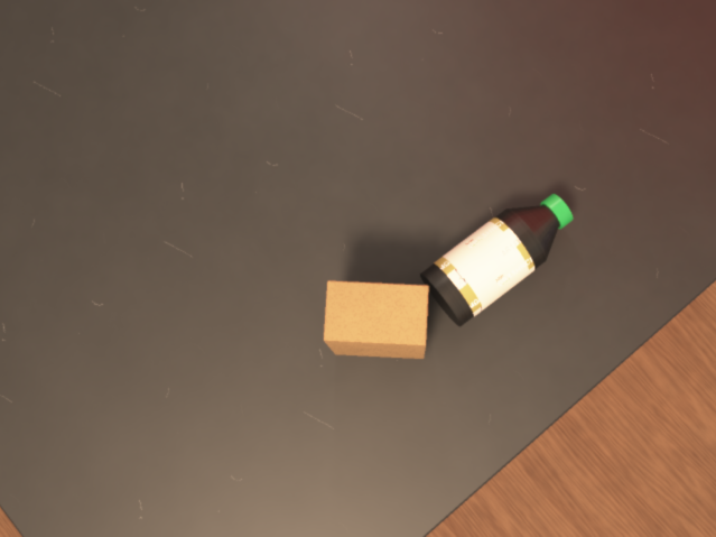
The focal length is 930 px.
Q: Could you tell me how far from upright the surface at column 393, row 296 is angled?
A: 90 deg
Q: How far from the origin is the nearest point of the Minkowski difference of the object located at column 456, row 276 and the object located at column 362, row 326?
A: 1 cm
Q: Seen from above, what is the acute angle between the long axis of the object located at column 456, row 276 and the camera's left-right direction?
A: 37 deg
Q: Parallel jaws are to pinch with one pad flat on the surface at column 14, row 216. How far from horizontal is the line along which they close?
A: 90 deg
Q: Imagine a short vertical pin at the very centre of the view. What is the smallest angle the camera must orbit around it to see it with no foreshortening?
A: 79 deg
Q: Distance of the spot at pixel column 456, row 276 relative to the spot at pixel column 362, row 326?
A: 11 cm
